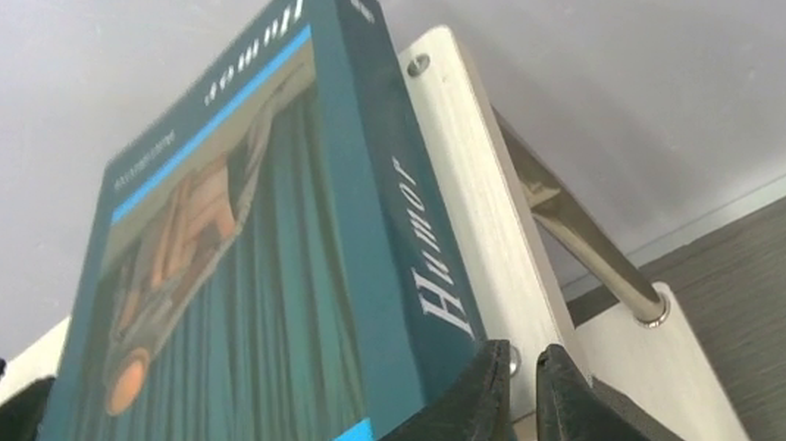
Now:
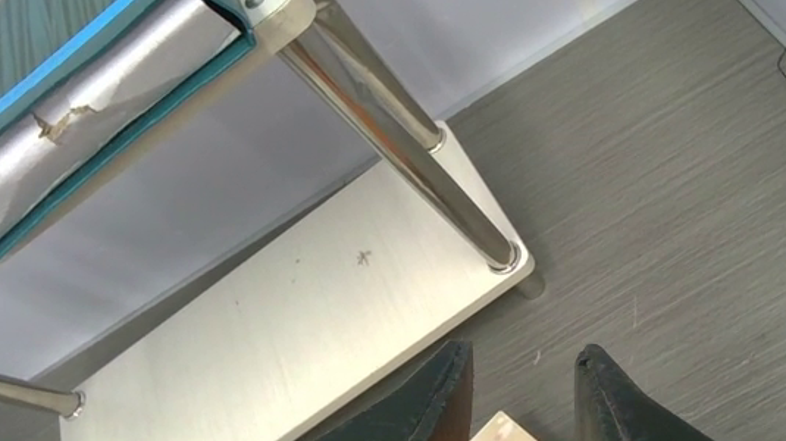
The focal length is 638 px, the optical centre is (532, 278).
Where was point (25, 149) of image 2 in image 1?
out of view
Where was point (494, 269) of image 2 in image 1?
out of view
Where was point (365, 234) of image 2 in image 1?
hidden
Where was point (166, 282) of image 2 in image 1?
hidden
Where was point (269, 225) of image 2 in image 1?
hidden
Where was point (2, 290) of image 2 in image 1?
hidden
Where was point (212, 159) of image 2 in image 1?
hidden
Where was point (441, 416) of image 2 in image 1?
on the gripper
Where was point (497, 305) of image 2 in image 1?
out of view
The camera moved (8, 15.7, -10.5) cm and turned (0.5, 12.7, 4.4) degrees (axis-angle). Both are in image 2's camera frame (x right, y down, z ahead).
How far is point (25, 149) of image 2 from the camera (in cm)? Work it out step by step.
Same point in image 1: out of view, so can't triangulate
Estimated depth ≈ 24.5 cm
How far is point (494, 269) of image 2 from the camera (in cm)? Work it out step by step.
Same point in image 1: out of view, so can't triangulate
Estimated depth ≈ 52.2 cm
